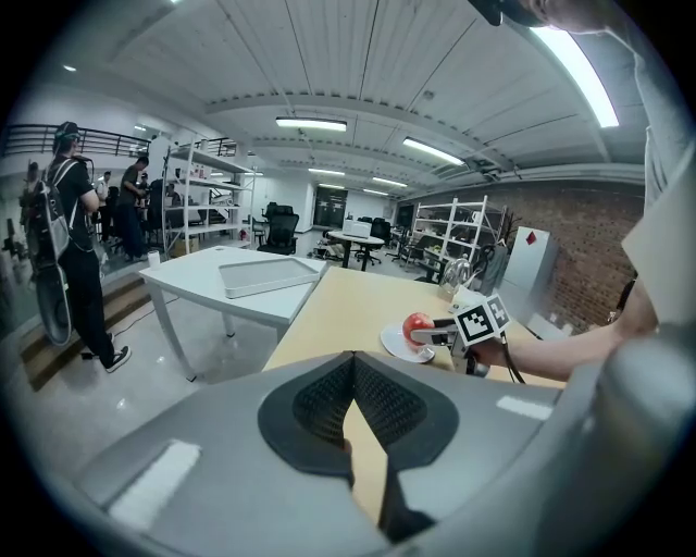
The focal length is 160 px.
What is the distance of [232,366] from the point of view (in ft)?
2.984

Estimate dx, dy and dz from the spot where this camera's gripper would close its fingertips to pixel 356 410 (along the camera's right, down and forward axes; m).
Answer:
(0.001, 0.179, 0.123)

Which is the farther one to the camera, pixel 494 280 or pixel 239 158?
pixel 239 158

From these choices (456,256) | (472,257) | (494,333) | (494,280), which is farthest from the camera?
(456,256)

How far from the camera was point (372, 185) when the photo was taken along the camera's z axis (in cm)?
497.2

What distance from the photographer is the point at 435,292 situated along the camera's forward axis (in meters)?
0.821

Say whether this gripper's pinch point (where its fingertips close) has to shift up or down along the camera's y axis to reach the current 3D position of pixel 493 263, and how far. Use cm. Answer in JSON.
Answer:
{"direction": "up", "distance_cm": 23.4}

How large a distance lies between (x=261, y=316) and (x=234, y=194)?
4291mm

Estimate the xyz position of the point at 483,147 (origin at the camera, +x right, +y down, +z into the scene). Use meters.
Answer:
(2.289, -2.199, 1.929)

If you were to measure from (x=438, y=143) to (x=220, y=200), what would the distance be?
437.5 centimetres

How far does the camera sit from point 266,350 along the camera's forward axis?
1.123 meters

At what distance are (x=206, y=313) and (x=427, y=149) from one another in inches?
150.61

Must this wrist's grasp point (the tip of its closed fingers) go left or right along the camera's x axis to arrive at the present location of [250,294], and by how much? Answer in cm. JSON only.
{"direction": "left", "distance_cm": 33.5}

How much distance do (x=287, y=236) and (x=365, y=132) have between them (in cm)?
264.0

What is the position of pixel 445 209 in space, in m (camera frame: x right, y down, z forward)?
(2.598, -1.793, 3.980)

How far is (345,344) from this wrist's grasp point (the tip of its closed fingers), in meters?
0.299

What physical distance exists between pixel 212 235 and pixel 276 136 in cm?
300.9

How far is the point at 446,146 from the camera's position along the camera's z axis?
8.071ft

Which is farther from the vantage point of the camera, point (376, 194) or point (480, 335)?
point (376, 194)

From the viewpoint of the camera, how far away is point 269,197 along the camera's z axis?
506.6cm

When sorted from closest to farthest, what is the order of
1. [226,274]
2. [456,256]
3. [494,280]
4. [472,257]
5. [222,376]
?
[226,274], [222,376], [494,280], [472,257], [456,256]

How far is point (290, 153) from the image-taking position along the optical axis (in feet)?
13.543

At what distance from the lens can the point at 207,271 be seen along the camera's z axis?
0.578 m

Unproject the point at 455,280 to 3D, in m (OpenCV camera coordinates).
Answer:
(0.499, 0.027, 0.709)

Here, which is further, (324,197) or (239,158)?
(324,197)

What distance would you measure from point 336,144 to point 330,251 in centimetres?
275.2

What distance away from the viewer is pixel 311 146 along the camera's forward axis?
3.457m
